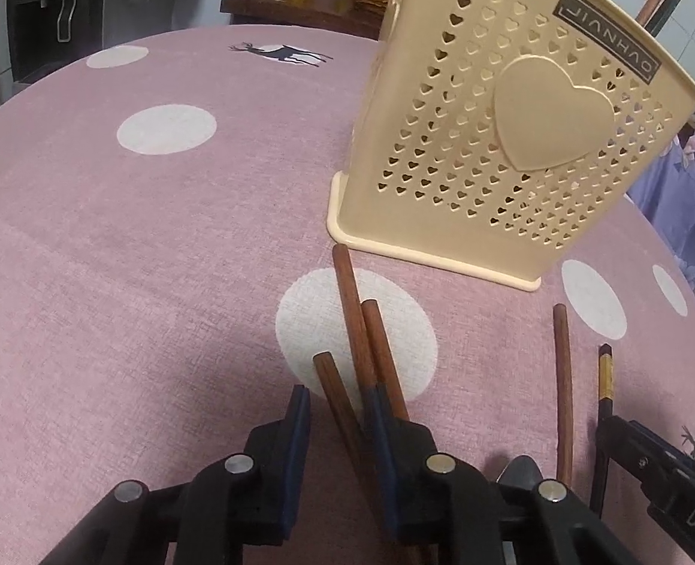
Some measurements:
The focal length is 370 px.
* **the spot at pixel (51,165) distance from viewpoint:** 16.5 cm.
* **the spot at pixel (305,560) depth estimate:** 9.2 cm.
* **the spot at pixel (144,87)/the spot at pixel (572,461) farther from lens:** The spot at pixel (144,87).
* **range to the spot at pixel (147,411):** 10.8 cm.
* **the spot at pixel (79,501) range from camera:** 8.1 cm.
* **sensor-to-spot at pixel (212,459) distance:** 10.6 cm.
